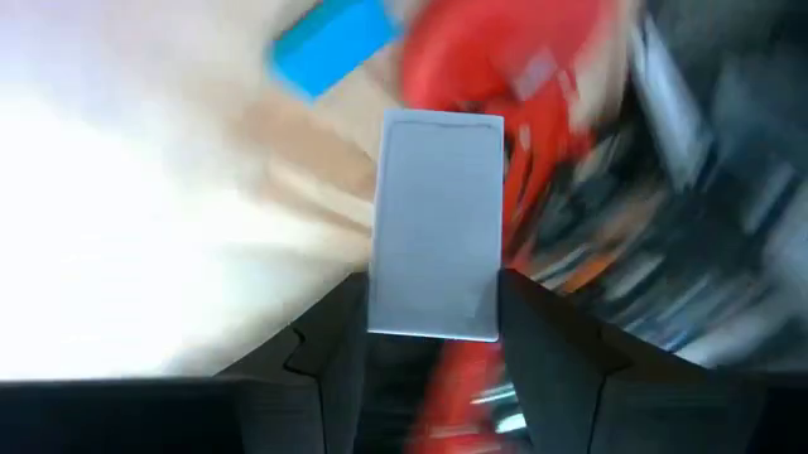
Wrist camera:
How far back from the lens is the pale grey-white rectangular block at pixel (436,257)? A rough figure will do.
Somewhere near 11 cm.
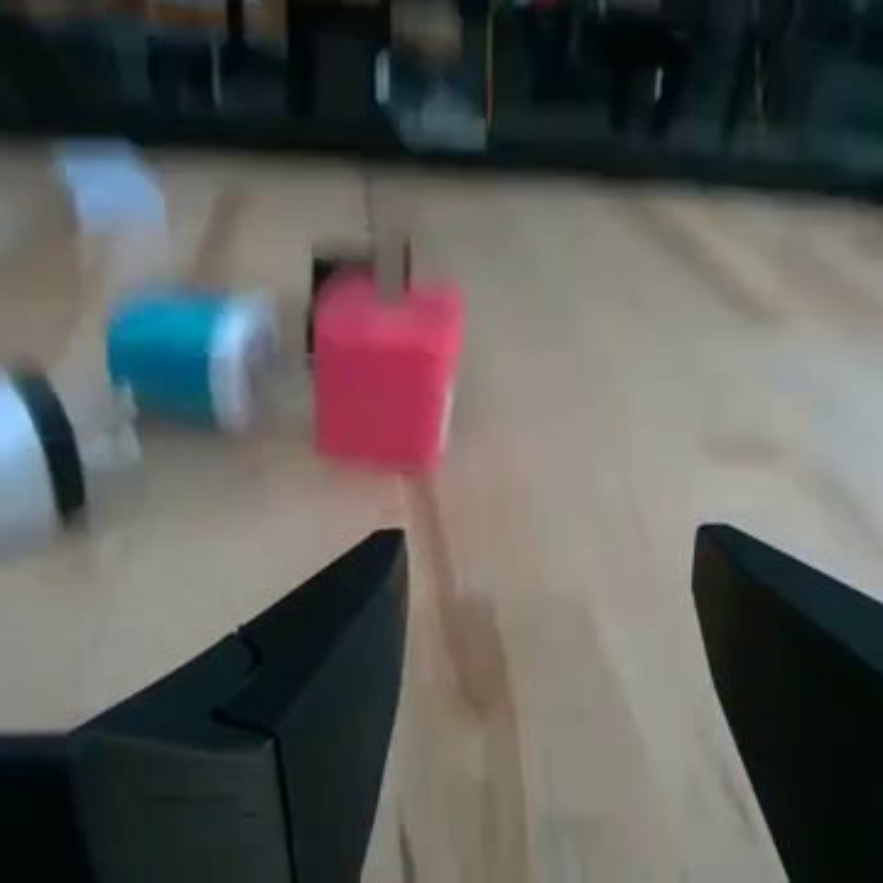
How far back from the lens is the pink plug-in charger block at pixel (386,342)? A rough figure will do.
Somewhere near 18 cm.
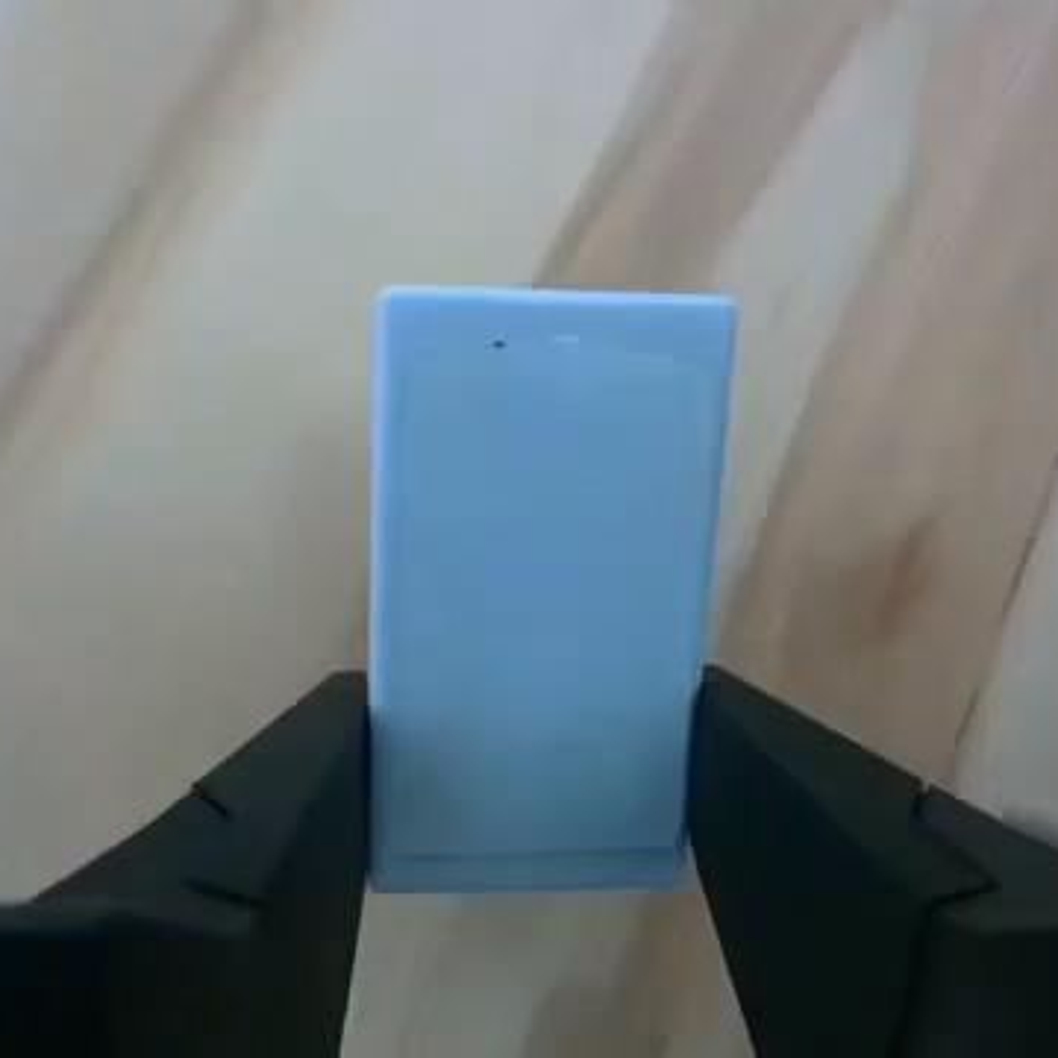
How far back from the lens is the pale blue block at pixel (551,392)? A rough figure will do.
Somewhere near 9 cm.
